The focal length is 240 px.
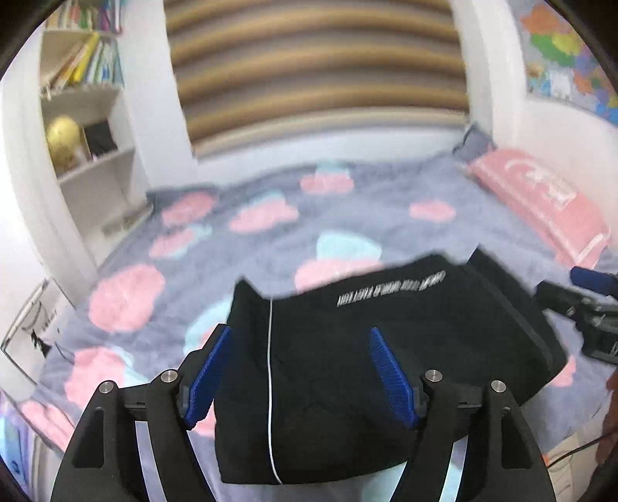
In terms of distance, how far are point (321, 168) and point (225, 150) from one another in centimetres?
47.4

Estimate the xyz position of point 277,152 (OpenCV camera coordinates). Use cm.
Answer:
(-13.9, -51.0, 104.0)

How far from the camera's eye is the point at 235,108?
0.889 m

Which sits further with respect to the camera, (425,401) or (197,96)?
(197,96)

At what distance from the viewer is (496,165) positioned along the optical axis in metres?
0.701

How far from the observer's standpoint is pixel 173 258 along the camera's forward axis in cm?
70.6

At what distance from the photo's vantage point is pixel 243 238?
0.729 meters

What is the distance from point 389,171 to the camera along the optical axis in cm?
97.4

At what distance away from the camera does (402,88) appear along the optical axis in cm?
83.8

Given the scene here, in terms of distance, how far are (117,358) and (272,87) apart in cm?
112.9

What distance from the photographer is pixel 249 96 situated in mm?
861

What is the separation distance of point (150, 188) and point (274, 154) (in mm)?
719

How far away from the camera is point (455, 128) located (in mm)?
941

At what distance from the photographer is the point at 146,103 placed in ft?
2.655

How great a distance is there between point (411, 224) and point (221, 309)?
574mm

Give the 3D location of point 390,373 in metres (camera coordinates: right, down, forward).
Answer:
(0.034, 0.046, 0.086)

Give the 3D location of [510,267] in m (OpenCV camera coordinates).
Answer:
(0.517, 0.018, 0.443)

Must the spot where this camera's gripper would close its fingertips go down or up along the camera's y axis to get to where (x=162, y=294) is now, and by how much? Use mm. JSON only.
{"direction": "down", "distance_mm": 59}

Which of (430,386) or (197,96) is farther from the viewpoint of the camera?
(197,96)

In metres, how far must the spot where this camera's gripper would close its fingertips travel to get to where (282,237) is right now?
0.597

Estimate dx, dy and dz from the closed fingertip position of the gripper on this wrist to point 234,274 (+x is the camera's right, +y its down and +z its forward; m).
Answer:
(-0.186, 0.000, 0.466)

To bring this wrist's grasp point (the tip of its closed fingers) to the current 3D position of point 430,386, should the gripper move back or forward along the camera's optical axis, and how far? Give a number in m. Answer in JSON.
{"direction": "back", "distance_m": 0.063}

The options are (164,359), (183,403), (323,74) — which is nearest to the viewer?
(183,403)

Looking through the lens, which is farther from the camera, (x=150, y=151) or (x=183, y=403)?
(x=150, y=151)

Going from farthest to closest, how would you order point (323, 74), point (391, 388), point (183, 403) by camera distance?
point (323, 74) → point (391, 388) → point (183, 403)

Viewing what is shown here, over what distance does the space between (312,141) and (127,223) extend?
40.06 inches

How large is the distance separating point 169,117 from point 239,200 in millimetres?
593
